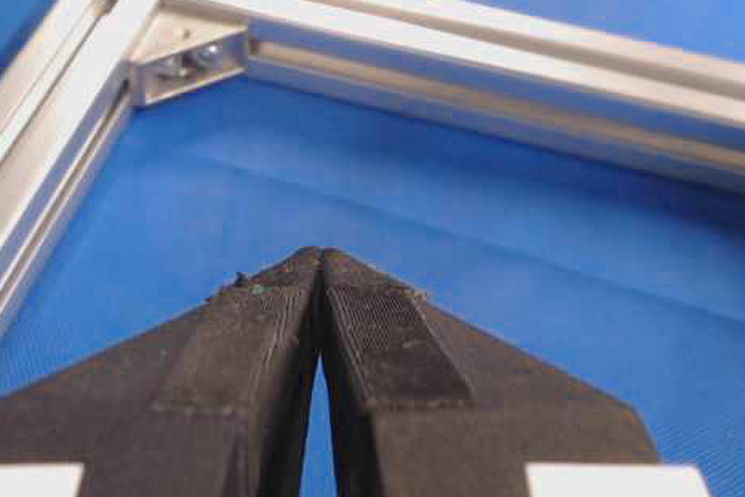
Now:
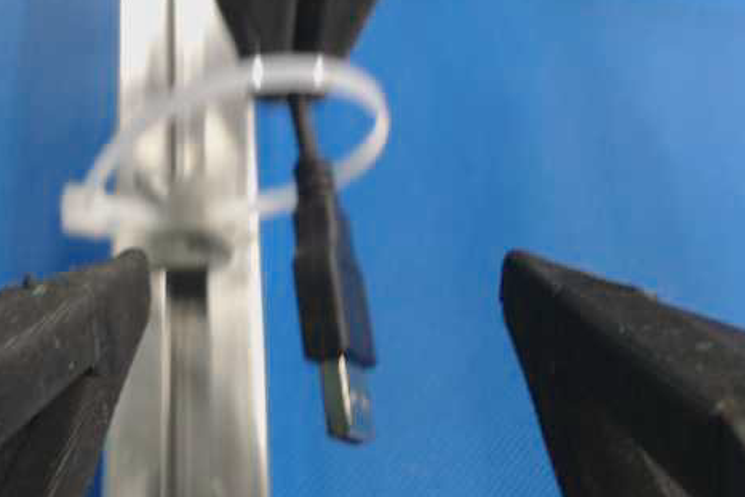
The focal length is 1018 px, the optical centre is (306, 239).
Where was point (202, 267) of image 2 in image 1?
out of view
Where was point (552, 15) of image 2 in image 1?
out of view
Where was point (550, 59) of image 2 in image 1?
out of view
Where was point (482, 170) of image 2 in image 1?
out of view
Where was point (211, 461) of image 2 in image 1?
out of view
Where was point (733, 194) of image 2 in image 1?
out of view
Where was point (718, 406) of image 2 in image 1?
on the gripper
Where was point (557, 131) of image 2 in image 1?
out of view
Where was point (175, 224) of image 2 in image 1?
out of view
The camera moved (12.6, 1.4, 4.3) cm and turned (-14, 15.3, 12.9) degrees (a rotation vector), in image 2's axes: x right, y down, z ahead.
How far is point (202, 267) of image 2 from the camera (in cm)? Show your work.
Same point in image 1: out of view, so can't triangulate
Estimated depth ≈ 19.5 cm
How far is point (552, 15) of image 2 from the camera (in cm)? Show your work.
Same point in image 1: out of view, so can't triangulate
Estimated depth ≈ 28.3 cm
